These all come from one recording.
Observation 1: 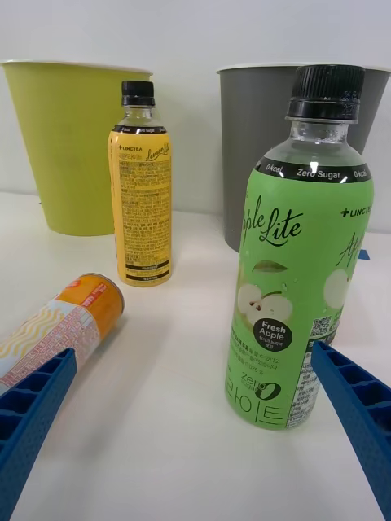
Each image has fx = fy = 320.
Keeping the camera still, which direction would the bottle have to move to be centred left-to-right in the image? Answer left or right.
left
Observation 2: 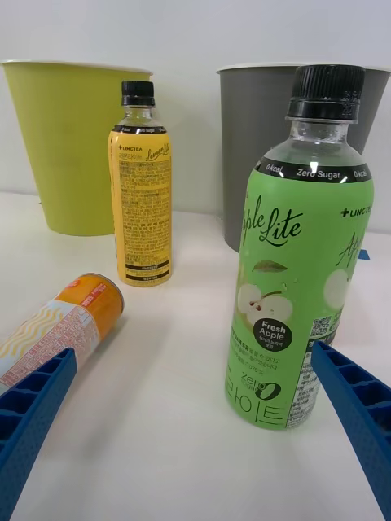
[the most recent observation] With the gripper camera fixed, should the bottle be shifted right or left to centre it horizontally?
left
